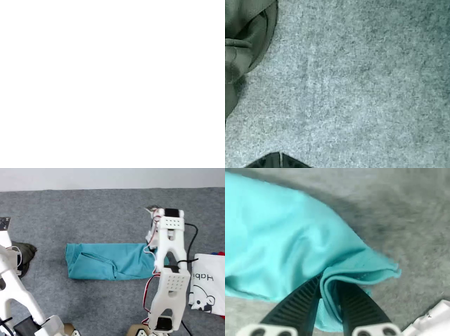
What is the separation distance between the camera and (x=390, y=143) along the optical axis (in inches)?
8.09

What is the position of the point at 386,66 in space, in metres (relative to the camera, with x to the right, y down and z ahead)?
(0.029, -0.011, 0.203)

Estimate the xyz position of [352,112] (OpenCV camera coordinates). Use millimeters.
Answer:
(9, 18, 203)

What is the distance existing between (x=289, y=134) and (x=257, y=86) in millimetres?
37

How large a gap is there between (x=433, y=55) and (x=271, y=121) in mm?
106

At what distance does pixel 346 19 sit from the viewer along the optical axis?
7.88 inches

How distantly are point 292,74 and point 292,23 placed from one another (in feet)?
0.101

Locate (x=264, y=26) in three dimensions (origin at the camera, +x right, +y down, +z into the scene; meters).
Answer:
(-0.043, -0.034, 0.191)

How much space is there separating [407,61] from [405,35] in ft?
0.050

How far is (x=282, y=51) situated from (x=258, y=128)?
0.169 ft

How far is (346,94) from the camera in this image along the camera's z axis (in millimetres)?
203

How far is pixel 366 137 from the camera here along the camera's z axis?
20.5 cm

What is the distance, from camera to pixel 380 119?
20.4cm

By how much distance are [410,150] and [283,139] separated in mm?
79

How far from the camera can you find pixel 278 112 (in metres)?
0.203

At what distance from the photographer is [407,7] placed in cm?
19.6

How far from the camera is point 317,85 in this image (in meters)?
0.204

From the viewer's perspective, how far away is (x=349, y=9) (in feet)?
0.651
